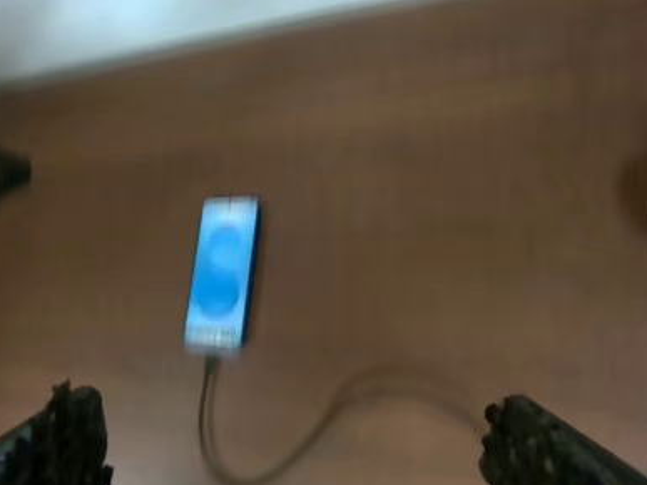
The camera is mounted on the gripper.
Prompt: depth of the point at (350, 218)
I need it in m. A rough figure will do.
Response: Depth: 0.56 m.

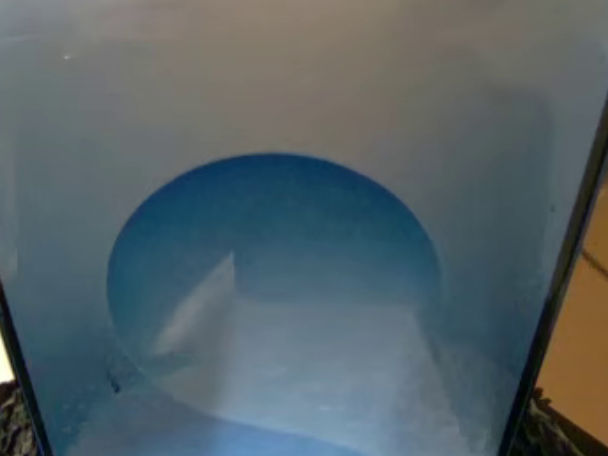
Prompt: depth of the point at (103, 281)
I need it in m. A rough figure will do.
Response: Depth: 0.07 m.

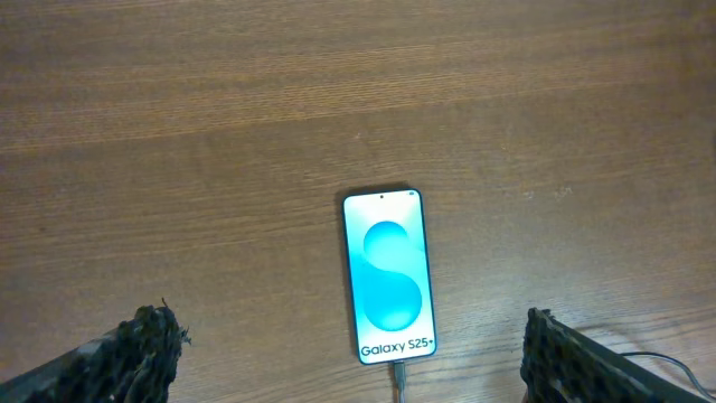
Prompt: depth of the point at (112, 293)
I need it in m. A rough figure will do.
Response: Depth: 0.32 m.

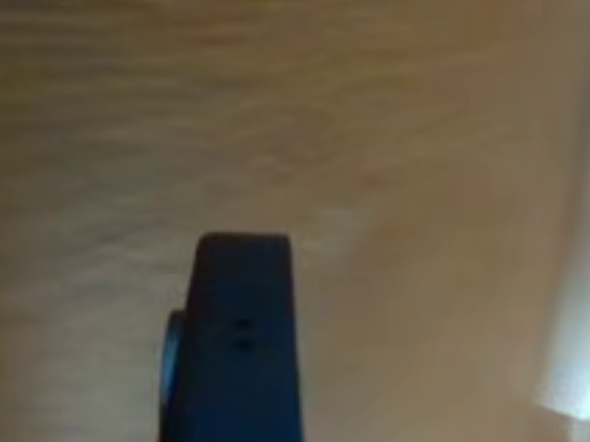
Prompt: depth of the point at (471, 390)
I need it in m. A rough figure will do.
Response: Depth: 0.33 m.

